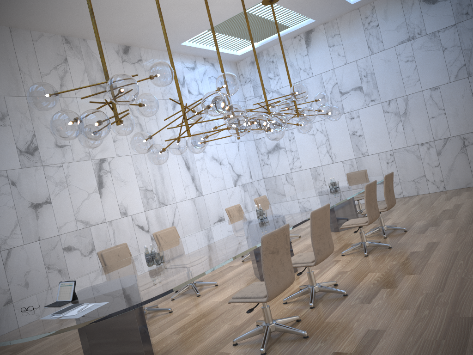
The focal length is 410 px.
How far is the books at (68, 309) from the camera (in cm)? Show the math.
Opposite edges: (51, 316), (80, 303)
True size ≈ 24.1 cm
Apparent size = sqrt((80 - 51)^2 + (316 - 303)^2) = 32 px
Distance = focal length * true size / apparent size = 410 * 24.1 / 32 = 308.8 cm
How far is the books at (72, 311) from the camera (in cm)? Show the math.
Opposite edges: (51, 317), (93, 304)
True size ≈ 33.5 cm
Apparent size = sqrt((93 - 51)^2 + (317 - 304)^2) = 44 px
Distance = focal length * true size / apparent size = 410 * 33.5 / 44 = 312.2 cm
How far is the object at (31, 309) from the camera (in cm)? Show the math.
Opposite edges: (20, 310), (39, 306)
True size ≈ 16.8 cm
Apparent size = sqrt((39 - 20)^2 + (310 - 306)^2) = 19 px
Distance = focal length * true size / apparent size = 410 * 16.8 / 19 = 362.5 cm
